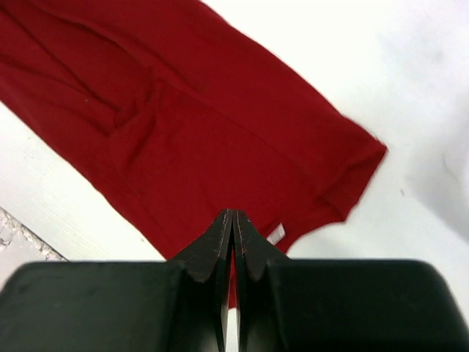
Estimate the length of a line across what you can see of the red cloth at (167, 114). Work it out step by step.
Real span ≈ 24.4 cm
Edge pixels: (103, 193), (237, 31)
Span in the image = √((237 - 103)² + (193 - 31)²) = 210 px
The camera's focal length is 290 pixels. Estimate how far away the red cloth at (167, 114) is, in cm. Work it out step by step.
Distance from the camera = focal length × real span / span in the image = 290 × 24.4 / 210 = 33.7 cm
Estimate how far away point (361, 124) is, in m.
0.308
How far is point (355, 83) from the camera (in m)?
0.302
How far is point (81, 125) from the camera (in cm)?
34.1
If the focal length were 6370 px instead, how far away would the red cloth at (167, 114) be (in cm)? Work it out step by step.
Distance from the camera = focal length × real span / span in the image = 6370 × 24.4 / 210 = 740.1 cm
